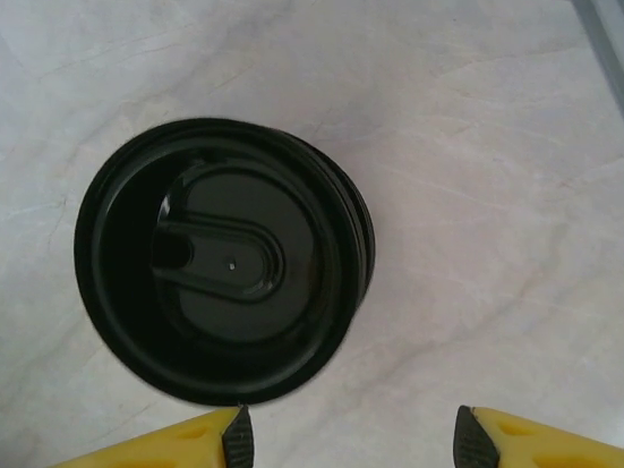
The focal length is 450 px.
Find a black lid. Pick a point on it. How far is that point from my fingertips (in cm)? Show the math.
Where the fingertips would meet: at (352, 431), depth ≈ 9.3 cm
Black lid: at (223, 238), depth ≈ 15.4 cm
Ahead = object depth - fingertip depth = 15.4 - 9.3 = 6.1 cm
Right of the fingertips ≈ -4.4 cm
Down from the fingertips ≈ -4.4 cm
Total distance = sqrt(ahead^2 + right^2 + down^2) = sqrt(6.1^2 + (-4.4)^2 + (-4.4)^2) = 8.7 cm
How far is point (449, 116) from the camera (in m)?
0.197
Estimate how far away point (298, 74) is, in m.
0.199
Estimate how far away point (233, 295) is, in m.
0.158
